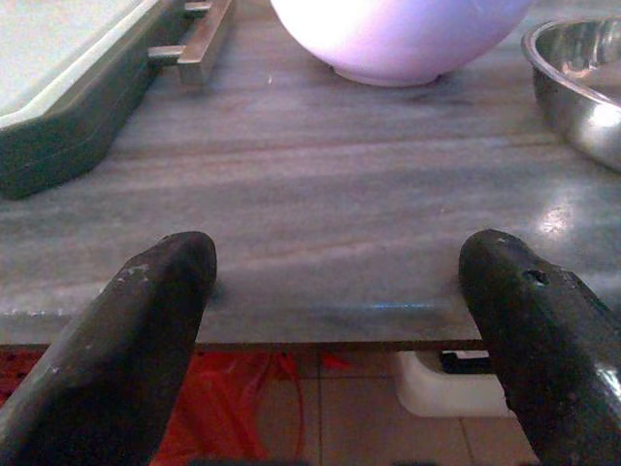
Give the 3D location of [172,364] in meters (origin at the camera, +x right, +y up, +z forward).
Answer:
(-0.028, -0.025, 0.075)

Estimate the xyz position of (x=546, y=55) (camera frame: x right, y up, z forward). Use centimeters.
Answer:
(11.0, 8.6, 18.7)

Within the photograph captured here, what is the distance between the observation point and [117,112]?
165 mm

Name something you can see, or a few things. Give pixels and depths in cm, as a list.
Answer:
- purple bowl (398,33): 16.0 cm

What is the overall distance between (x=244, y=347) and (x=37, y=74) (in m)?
0.15

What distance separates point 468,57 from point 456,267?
0.406 ft

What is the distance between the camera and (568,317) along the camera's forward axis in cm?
6.3

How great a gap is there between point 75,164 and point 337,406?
73.5 centimetres

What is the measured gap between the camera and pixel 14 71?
0.16 metres

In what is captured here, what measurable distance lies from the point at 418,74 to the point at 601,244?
11.1 cm

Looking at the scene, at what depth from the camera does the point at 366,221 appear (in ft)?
0.41

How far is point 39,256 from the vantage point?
4.50 inches

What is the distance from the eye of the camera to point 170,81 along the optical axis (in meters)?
0.20

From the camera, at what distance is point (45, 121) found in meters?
0.13

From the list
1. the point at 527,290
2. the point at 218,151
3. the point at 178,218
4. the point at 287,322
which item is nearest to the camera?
the point at 527,290

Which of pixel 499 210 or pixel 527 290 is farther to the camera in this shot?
pixel 499 210

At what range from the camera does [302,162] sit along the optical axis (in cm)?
14.8

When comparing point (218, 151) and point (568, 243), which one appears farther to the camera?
point (218, 151)
